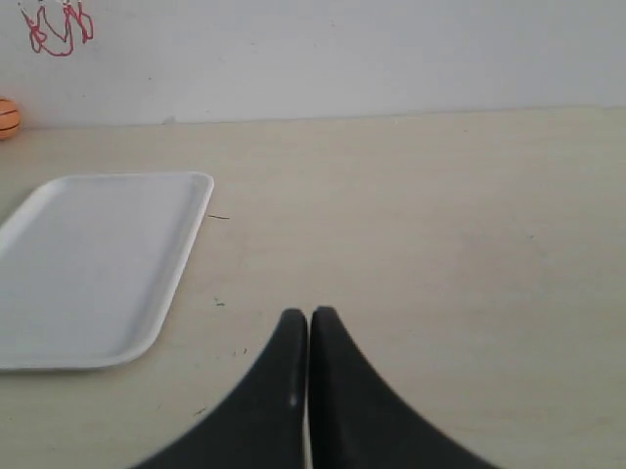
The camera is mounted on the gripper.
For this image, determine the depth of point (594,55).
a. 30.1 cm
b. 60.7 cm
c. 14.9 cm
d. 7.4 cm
b
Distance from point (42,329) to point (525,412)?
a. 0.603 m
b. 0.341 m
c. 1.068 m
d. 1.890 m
b
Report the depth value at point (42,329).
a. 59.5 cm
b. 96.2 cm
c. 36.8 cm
c
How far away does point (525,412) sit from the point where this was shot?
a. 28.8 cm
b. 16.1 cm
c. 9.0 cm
a
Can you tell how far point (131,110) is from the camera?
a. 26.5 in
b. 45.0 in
a
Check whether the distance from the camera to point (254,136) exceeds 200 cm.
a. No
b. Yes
a
